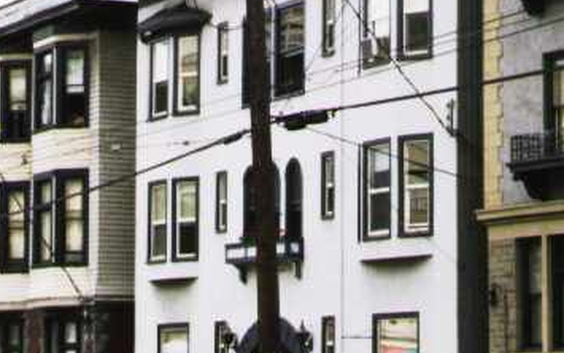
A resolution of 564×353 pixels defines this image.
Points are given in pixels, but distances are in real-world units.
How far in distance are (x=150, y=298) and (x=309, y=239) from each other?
7.56 m

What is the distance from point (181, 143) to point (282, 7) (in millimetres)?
4833

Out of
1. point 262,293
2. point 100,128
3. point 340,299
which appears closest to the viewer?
point 262,293

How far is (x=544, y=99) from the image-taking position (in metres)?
34.5

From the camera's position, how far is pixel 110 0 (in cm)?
5070

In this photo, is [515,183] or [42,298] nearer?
[515,183]

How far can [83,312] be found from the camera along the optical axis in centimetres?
5051

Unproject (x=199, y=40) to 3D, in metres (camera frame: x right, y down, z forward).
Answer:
(-1.95, -3.22, 46.58)

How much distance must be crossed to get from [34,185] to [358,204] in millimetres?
14947

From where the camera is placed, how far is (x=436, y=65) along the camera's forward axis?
37814 mm

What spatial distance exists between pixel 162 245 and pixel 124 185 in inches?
150

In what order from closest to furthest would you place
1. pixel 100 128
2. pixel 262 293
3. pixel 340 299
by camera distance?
pixel 262 293, pixel 340 299, pixel 100 128

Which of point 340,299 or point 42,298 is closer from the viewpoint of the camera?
point 340,299

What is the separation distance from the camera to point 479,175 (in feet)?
121

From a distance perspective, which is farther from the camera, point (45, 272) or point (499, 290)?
point (45, 272)

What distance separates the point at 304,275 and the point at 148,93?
8.52 m

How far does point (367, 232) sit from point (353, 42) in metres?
4.00

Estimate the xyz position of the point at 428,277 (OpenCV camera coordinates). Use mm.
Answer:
(2815, 1943, 37729)

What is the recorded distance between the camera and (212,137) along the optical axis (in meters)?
45.6

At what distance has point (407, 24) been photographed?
127 ft

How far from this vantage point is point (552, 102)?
34381 mm

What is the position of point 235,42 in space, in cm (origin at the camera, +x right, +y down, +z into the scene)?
(-105, -307, 4496)

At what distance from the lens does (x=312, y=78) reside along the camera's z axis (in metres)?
41.9
